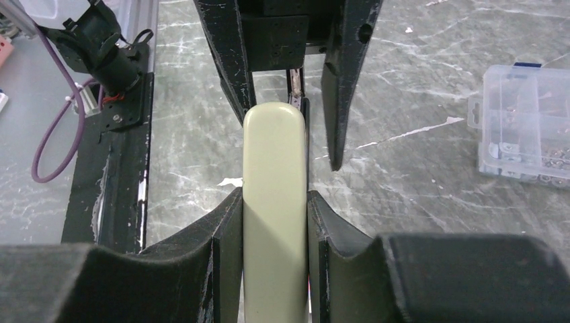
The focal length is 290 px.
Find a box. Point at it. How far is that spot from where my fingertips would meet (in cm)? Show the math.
Where the fingertips would meet: at (278, 196), depth ≈ 14.9 cm
Box: at (519, 116), depth ≈ 31.7 cm
Ahead = object depth − fingertip depth = 31.7 − 14.9 = 16.8 cm
Right of the fingertips ≈ 25.7 cm
Down from the fingertips ≈ -6.7 cm
Distance = √(ahead² + right² + down²) = √(16.8² + 25.7² + (-6.7)²) = 31.4 cm
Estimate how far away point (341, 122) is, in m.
0.169
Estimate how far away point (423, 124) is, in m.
0.377
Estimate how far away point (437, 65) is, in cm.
41.7
